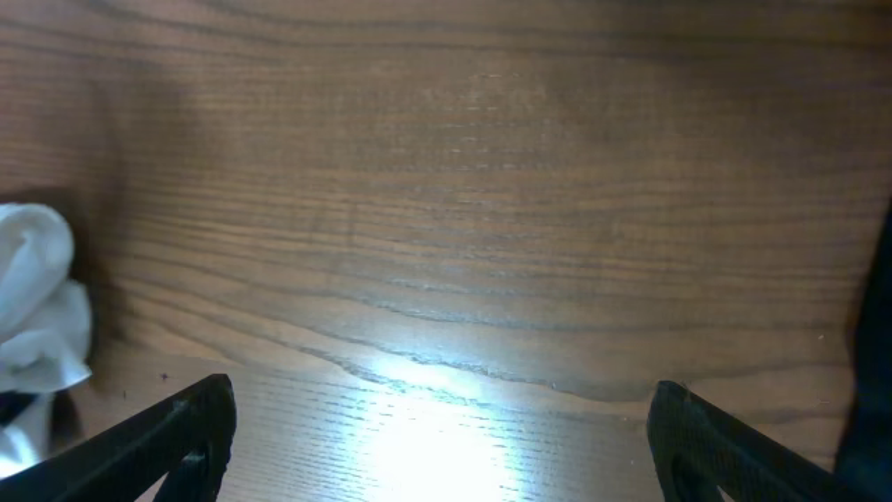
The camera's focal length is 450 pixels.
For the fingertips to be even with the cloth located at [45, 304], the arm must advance 17.7 centimetres.
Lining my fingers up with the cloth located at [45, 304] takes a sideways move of 26.0 centimetres left.
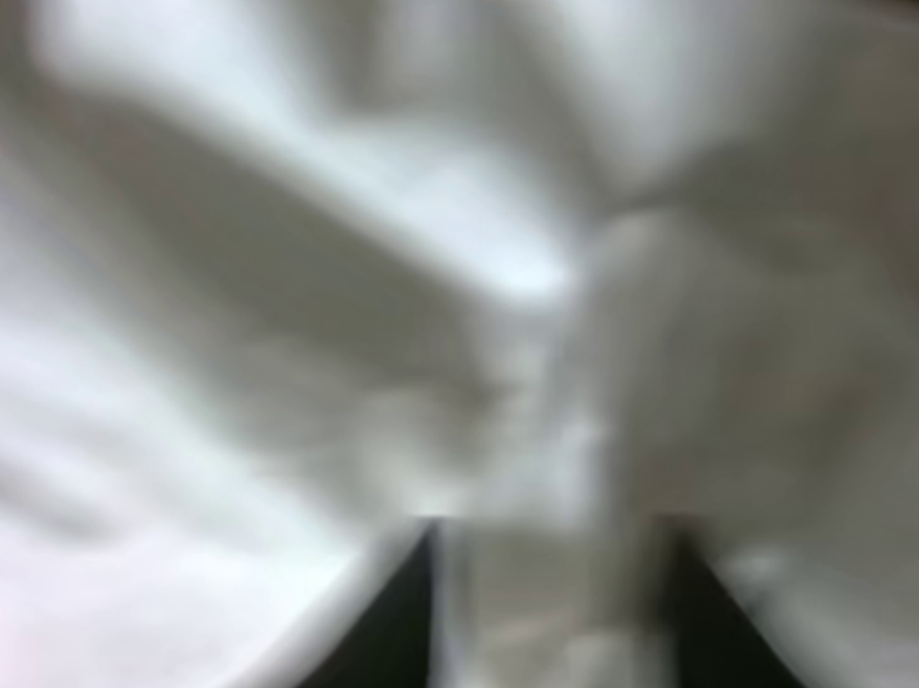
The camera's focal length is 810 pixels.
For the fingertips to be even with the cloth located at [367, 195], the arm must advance 4.9 centimetres.
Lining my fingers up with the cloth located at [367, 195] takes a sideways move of 3.0 centimetres left.
